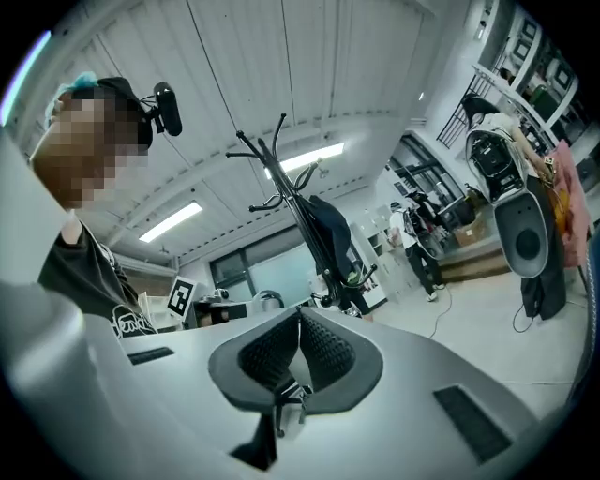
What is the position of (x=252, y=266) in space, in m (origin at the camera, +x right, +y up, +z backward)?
(-1.156, -0.698, -3.411)

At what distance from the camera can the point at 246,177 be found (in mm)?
2048

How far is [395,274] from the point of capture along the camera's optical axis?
7.943ft

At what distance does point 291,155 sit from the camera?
2020 millimetres

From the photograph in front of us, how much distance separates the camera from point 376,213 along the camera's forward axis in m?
2.794

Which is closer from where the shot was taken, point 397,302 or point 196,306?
point 196,306

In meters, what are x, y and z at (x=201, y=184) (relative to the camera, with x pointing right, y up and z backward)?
(-1.422, 0.795, -1.749)

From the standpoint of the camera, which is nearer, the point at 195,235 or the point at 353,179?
the point at 195,235

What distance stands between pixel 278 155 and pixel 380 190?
298.3cm

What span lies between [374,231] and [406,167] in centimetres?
360.0

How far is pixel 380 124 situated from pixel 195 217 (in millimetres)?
3717

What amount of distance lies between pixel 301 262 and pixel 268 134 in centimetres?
268.7

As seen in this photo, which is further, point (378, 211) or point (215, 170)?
point (378, 211)

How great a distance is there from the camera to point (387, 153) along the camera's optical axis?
8.663ft

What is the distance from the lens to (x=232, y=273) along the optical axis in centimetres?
335.3

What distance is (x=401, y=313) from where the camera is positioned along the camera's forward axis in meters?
1.862

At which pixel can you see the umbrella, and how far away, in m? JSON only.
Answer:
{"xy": [332, 226], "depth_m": 0.347}

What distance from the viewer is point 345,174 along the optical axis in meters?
3.099
